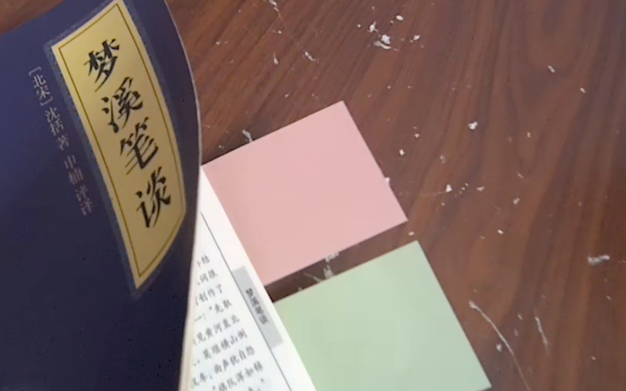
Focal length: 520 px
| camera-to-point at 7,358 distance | 5.6 inches |
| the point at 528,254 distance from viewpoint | 11.7 inches |
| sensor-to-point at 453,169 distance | 11.5 inches |
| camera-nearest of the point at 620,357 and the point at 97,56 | the point at 97,56 |
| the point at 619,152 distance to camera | 14.7 inches |
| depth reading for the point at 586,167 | 13.7 inches |
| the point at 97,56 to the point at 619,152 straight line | 12.6 inches |
